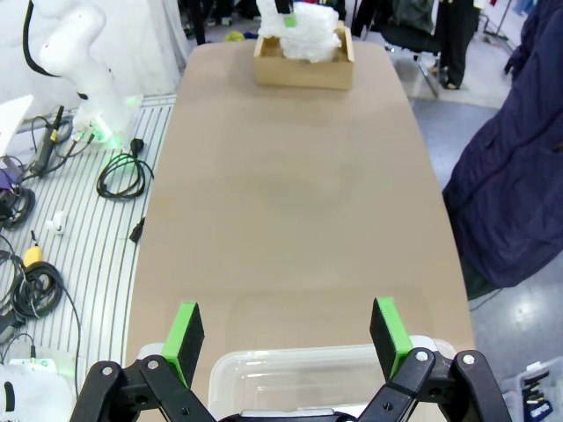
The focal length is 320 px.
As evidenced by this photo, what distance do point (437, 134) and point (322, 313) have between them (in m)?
1.903

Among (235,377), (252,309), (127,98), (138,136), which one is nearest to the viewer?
(235,377)

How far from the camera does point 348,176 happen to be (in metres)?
0.633

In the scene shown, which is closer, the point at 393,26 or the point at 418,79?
the point at 393,26

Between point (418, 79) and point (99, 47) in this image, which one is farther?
point (418, 79)

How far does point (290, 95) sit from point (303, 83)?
0.156 ft

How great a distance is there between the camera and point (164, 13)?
167.4cm

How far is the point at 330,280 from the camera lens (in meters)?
0.529

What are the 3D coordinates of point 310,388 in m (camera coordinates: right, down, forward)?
(0.043, 0.261, 0.443)

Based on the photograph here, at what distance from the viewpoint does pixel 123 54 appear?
1.668 metres

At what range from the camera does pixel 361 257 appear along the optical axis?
1.800ft

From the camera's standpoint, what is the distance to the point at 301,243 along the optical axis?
56.4 centimetres

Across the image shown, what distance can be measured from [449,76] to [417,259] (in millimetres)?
2377

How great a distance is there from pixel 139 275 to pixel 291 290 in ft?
0.897

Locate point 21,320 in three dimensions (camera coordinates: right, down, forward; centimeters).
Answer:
(-64.3, 25.4, 57.5)

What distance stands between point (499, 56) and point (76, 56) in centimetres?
383.1

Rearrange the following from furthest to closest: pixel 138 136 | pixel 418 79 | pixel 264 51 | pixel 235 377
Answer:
pixel 418 79 → pixel 138 136 → pixel 264 51 → pixel 235 377

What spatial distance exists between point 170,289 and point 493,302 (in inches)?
63.01

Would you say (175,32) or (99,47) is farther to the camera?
(175,32)

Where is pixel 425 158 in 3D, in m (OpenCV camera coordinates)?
(0.318, -0.131, 0.658)

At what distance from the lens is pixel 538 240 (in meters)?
0.499

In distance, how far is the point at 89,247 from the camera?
70.8 centimetres

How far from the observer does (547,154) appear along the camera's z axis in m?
0.414
